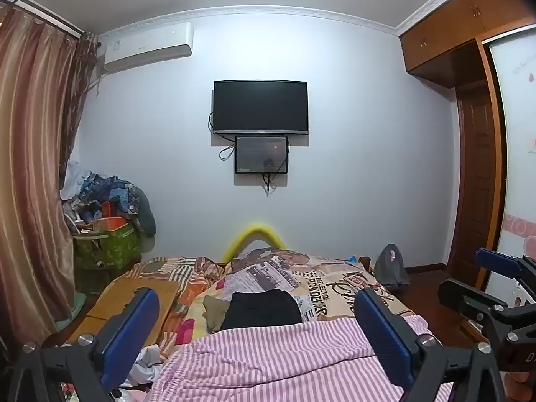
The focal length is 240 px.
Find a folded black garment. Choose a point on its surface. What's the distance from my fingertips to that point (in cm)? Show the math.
Where the fingertips would meet: at (256, 285), depth ≈ 13.1 cm
Folded black garment: at (262, 309), depth ≈ 71.6 cm
Ahead = object depth − fingertip depth = 71.6 − 13.1 = 58.5 cm
Right of the fingertips ≈ 1.7 cm
Down from the fingertips ≈ 23.7 cm
Total distance = √(ahead² + right² + down²) = √(58.5² + 1.7² + 23.7²) = 63.1 cm
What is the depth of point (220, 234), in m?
1.903
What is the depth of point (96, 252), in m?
1.443
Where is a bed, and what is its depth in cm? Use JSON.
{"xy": [336, 283], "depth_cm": 92.2}
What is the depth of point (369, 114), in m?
1.684
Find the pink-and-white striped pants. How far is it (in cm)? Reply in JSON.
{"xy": [279, 375], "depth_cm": 44.2}
